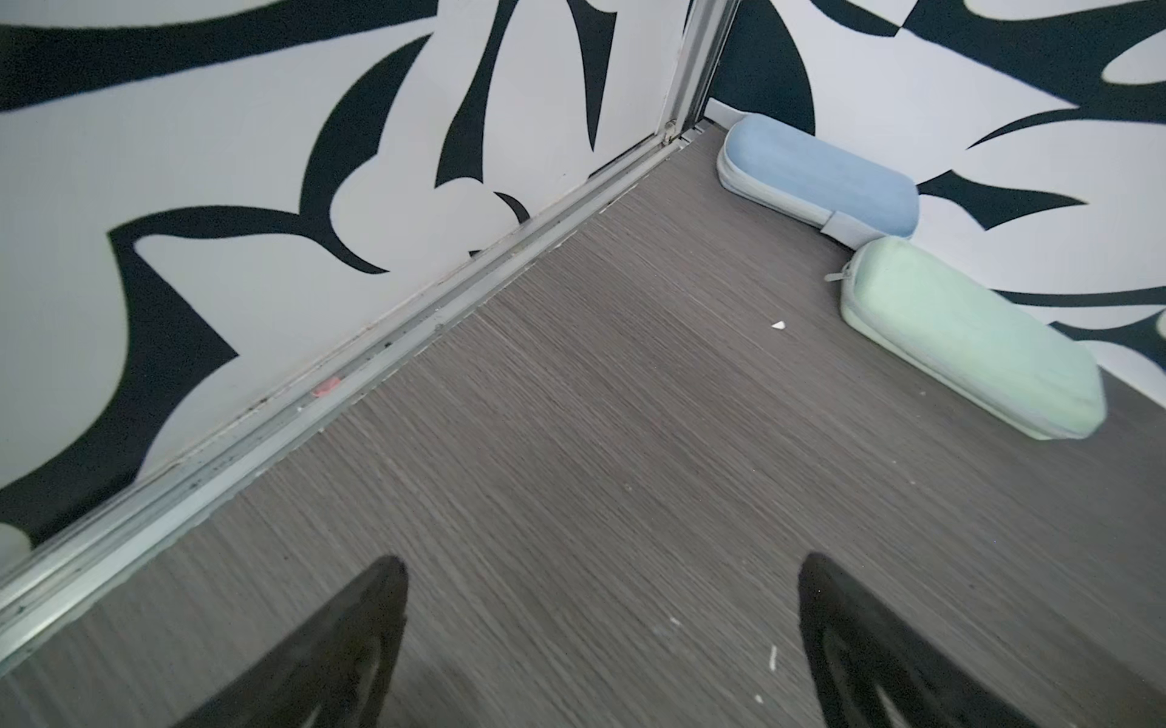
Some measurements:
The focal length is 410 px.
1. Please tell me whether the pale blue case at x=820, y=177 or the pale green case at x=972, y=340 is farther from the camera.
The pale blue case.
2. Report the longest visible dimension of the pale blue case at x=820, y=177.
173 millimeters.
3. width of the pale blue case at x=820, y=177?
74 millimeters.
